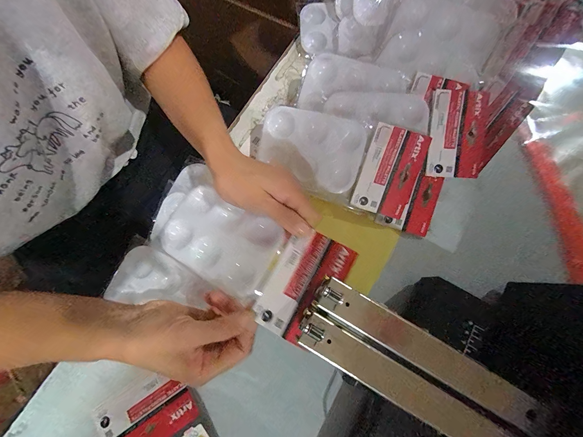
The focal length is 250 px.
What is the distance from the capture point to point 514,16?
0.293 meters

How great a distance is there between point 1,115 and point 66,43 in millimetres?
68

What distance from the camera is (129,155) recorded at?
346 millimetres

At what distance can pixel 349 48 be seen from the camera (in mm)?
355

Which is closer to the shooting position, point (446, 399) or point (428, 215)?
point (446, 399)

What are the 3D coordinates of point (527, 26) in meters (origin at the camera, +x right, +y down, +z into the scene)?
(0.276, -0.224, 0.290)

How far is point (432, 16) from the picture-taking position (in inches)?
11.81

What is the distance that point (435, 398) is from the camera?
0.588 feet

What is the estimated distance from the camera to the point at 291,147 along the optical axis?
1.001ft

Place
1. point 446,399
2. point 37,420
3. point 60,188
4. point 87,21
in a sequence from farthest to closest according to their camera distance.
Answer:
1. point 37,420
2. point 60,188
3. point 87,21
4. point 446,399

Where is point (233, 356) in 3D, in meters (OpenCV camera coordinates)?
(-0.052, 0.124, 0.223)

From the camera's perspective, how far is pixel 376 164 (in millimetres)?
293

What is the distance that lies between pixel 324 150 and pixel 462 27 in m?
0.212

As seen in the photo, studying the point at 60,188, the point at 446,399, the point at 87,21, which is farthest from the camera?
the point at 60,188

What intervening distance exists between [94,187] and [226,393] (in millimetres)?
275

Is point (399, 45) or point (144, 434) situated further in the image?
point (399, 45)

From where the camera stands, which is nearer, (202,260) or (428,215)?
(202,260)

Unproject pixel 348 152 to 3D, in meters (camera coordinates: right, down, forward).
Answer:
(0.068, -0.079, 0.297)

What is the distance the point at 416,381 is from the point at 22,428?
1.346 feet

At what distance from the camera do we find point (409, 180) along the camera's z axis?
0.994ft

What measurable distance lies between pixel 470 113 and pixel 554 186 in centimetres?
15.7

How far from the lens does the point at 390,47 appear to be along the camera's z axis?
1.042ft

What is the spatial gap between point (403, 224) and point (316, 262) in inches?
5.70
